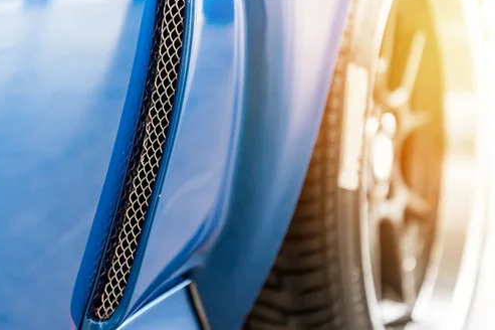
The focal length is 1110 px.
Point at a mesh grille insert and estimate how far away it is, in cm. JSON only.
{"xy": [145, 140], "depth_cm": 100.1}
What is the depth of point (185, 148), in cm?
100.5
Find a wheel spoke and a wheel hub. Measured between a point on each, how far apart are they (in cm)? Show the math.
Wheel spoke: pixel (399, 257), depth ≈ 138.8 cm
Wheel hub: pixel (382, 146), depth ≈ 132.2 cm
Gap across the image ≈ 14.3 cm
Depth gap = 138.8 − 132.2 = 6.6 cm
Straight-line distance = √(gap across the image² + depth gap²) = √(14.3² + 6.6²) = 15.7 cm
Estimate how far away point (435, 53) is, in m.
1.391
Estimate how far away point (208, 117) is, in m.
1.010
